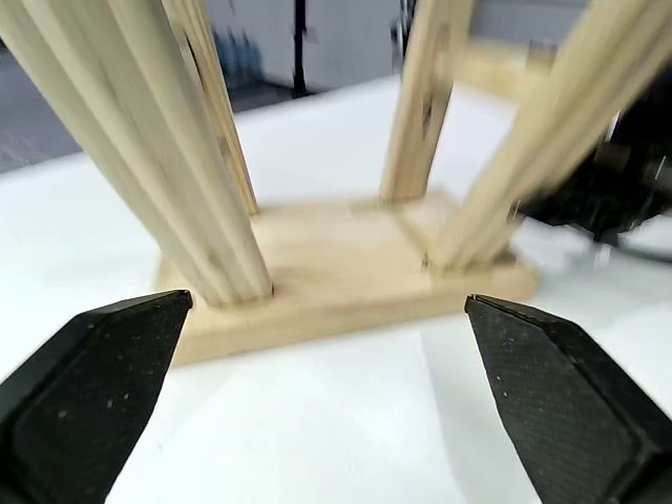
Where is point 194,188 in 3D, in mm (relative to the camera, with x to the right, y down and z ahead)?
(-53, -33, 121)

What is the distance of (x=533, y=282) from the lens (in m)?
0.215

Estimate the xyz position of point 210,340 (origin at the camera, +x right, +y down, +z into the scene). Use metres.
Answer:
(-0.066, 0.035, 0.168)

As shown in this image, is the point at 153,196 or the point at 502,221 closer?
the point at 153,196

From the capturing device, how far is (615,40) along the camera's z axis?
10.2cm

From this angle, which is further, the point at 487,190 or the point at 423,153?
the point at 423,153

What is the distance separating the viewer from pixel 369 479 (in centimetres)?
13.4

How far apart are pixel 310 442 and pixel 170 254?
105 mm

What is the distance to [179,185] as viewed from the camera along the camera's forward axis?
117 millimetres

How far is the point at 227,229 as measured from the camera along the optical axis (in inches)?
5.50

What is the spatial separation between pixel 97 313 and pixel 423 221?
23.1 centimetres

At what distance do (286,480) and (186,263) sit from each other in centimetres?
10.4

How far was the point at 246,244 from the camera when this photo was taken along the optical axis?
0.150 metres

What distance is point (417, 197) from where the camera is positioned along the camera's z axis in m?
0.280

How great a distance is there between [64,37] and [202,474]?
15.4 centimetres

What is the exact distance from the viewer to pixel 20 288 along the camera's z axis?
0.218m

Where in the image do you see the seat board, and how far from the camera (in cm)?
(347, 279), 19.5 cm

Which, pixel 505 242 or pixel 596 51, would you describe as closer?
pixel 596 51
